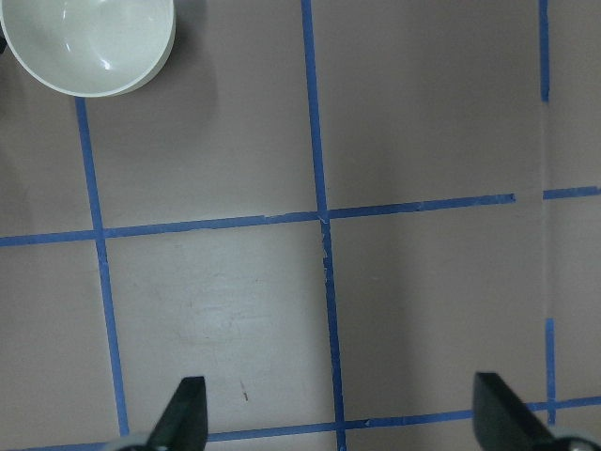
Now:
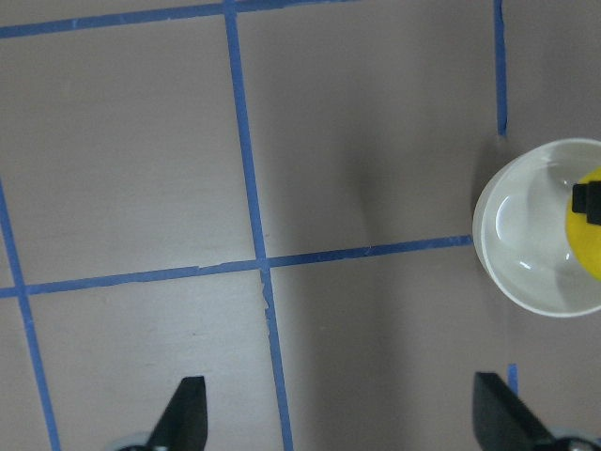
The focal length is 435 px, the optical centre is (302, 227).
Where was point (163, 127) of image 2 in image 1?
[239, 85]
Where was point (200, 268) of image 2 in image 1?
[265, 217]
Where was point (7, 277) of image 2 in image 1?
[87, 221]
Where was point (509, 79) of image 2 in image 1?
[552, 52]
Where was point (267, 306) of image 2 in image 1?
[325, 256]
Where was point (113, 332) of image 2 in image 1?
[181, 275]
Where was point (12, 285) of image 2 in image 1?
[91, 228]
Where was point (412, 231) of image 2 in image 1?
[461, 189]
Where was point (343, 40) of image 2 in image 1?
[404, 13]
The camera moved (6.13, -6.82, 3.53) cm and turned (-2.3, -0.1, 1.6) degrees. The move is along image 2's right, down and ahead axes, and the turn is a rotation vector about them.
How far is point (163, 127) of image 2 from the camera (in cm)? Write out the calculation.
In image 1: (239, 85)
Lens distortion: small
Without the rotation = (239, 85) rotated by (2.3, 0.1, -1.6) degrees = (235, 67)
Disparity in x = 235 − 163 = 72 px
Pixels from centre = 235 − 302 = -67 px
Depth = (focal length × move right − pixels from centre × move ahead) / disparity = (435 × 6.13 − (-67) × 3.53) / 72 = (2666.55 − (-236.51)) / 72 = 2903.06 / 72 = 40.3 cm
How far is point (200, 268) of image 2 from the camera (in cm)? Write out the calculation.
In image 1: (265, 217)
Lens distortion: small
Without the rotation = (265, 217) rotated by (2.3, 0.1, -1.6) degrees = (265, 201)
Disparity in y = 201 − 268 = -67 px
Pixels from centre = 201 − 227 = -26 px
Depth = (focal length × move down − pixels from centre × move ahead) / disparity = (435 × (-6.82) − (-26) × 3.53) / (-67) = (-2966.7 − (-91.78)) / (-67) = -2874.92 / (-67) = 42.9 cm
